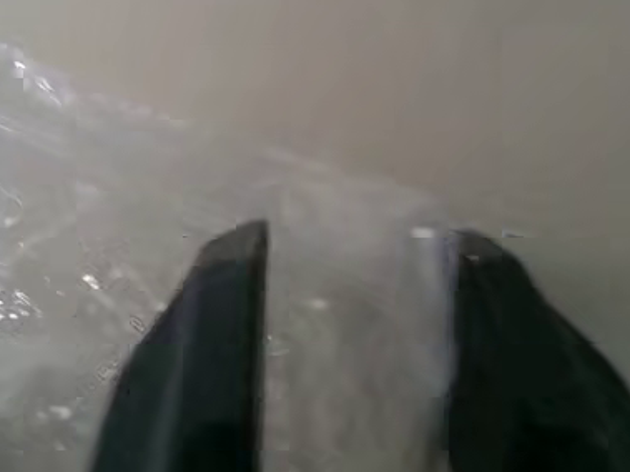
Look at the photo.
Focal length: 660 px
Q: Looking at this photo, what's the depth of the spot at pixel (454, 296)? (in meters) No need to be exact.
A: 0.08 meters
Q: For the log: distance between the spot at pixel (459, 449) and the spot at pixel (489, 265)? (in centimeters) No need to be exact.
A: 2 centimeters
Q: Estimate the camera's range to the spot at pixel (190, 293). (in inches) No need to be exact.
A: 3 inches
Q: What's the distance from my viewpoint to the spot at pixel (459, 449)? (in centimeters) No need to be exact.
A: 8 centimeters
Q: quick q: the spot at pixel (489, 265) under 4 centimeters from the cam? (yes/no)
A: no
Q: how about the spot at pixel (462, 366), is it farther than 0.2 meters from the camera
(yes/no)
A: no
